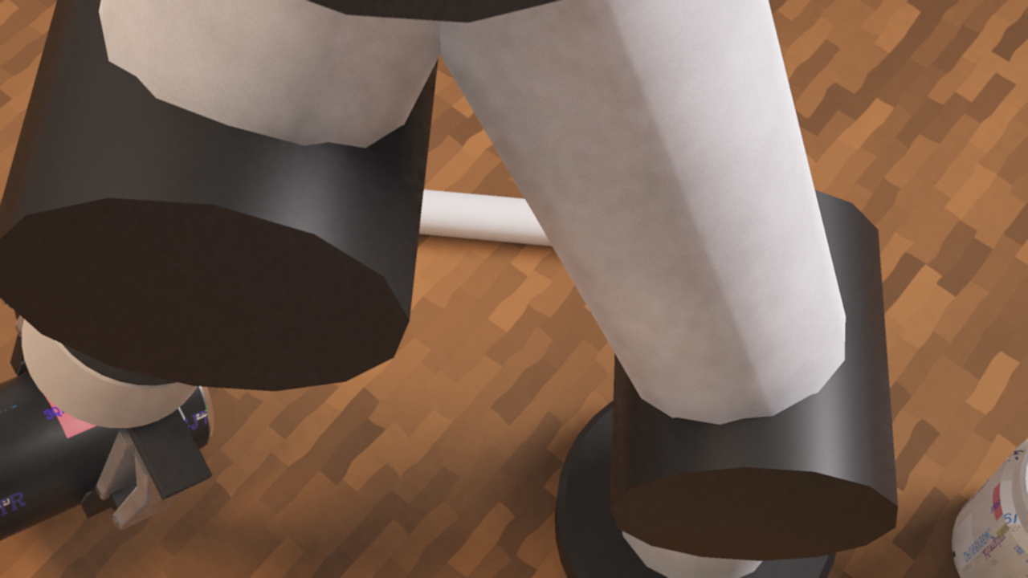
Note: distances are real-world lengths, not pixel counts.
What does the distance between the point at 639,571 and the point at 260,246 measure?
0.386 metres

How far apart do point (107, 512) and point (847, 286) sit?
403 mm

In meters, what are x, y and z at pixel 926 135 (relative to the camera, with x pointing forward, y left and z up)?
(0.823, -0.246, 0.092)

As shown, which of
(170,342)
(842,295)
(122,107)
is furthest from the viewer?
(842,295)

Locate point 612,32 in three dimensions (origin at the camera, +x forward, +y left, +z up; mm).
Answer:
(299, -21, 56)

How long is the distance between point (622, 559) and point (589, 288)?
277 millimetres

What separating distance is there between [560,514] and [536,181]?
13.54 inches

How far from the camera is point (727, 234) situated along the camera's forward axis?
1.246 feet

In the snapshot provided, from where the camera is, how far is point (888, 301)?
30.34 inches

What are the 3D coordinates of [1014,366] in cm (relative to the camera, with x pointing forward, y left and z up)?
(75.3, -27.4, -4.2)

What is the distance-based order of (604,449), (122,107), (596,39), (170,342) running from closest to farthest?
(596,39) < (122,107) < (170,342) < (604,449)

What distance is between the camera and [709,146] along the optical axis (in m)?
0.346

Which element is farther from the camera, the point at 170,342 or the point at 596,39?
the point at 170,342

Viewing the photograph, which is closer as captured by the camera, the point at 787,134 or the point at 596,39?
the point at 596,39

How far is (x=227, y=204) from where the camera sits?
12.20 inches

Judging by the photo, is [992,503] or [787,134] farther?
[992,503]

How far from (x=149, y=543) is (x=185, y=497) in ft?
0.095

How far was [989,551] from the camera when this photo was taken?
0.652 m

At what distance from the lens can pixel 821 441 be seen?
1.563 feet

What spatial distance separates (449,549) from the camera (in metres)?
0.701

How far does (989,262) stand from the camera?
2.569 ft

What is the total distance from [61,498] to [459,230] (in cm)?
26.3

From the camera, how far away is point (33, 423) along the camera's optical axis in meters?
0.607
